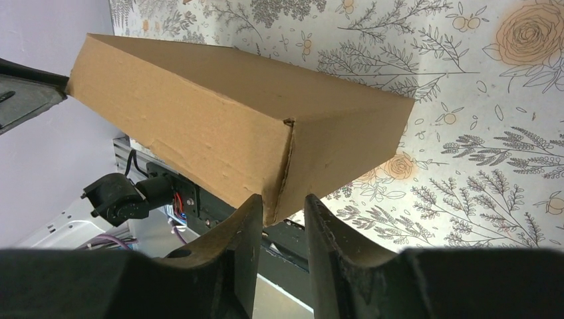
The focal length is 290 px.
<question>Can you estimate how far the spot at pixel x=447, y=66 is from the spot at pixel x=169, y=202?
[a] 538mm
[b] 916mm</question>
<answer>[a] 538mm</answer>
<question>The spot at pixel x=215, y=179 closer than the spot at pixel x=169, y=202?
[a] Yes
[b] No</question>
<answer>[a] Yes</answer>
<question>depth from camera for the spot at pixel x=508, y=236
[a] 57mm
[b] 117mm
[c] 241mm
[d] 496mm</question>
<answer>[c] 241mm</answer>
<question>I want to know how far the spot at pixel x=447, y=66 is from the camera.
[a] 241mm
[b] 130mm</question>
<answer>[a] 241mm</answer>
